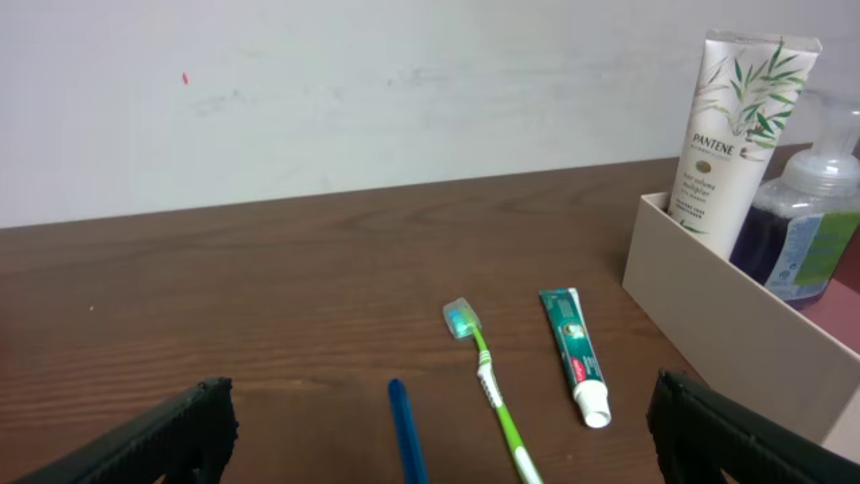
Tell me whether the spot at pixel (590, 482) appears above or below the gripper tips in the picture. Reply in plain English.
In the picture, the spot at pixel (590, 482) is below the gripper tips.
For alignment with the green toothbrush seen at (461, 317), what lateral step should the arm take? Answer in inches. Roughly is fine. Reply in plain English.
The left/right displacement of the green toothbrush seen at (461, 317) relative to the tool tip is 1 in right.
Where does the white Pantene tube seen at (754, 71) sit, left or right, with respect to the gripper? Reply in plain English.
Compared with the jaws, the white Pantene tube seen at (754, 71) is off to the right.
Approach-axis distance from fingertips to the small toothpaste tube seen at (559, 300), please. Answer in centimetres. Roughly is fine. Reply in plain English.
Counting only the direction the gripper points, the small toothpaste tube seen at (559, 300) is ahead of the jaw tips by 24 cm.
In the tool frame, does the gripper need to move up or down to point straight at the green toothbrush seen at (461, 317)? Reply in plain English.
In the tool frame, pointing straight at the green toothbrush seen at (461, 317) requires the gripper to move down.
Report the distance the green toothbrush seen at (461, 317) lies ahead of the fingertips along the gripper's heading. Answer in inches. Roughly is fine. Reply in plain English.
In the pointing direction, the distance still to close between the jaws and the green toothbrush seen at (461, 317) is 9 in.
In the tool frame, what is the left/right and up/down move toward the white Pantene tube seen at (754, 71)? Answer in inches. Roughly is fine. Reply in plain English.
The alignment correction needed for the white Pantene tube seen at (754, 71) in the gripper's frame is 8 in right and 2 in up.
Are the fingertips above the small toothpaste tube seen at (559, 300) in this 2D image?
No.
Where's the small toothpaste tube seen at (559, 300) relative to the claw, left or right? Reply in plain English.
Relative to the end effector, the small toothpaste tube seen at (559, 300) falls on the right.
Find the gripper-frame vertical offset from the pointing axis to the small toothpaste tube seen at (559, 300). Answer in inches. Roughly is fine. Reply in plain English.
The gripper's vertical error to the small toothpaste tube seen at (559, 300), expressed in its own frame, is 5 in down.
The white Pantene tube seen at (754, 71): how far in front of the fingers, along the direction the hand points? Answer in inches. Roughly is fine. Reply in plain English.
In the pointing direction, the distance still to close between the jaws and the white Pantene tube seen at (754, 71) is 8 in.
